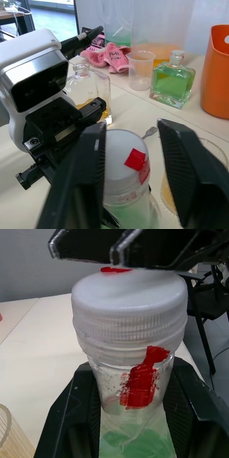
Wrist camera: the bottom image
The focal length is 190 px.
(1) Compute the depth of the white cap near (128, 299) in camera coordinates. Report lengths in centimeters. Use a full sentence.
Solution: The depth of the white cap near (128, 299) is 5.5 cm.
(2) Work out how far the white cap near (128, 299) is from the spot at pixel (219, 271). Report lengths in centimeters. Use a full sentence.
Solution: The real-world distance between the white cap near (128, 299) and the spot at pixel (219, 271) is approximately 29.4 cm.
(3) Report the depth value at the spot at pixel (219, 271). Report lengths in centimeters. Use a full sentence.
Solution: The spot at pixel (219, 271) sits 28.8 cm from the camera.
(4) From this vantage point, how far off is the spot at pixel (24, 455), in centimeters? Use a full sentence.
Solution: Seen from the camera, the spot at pixel (24, 455) lies at a depth of 15.3 cm.
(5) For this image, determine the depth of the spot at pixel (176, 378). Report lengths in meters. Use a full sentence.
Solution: From where the picture was taken, the spot at pixel (176, 378) is about 0.069 m away.
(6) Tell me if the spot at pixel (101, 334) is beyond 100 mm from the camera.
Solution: no
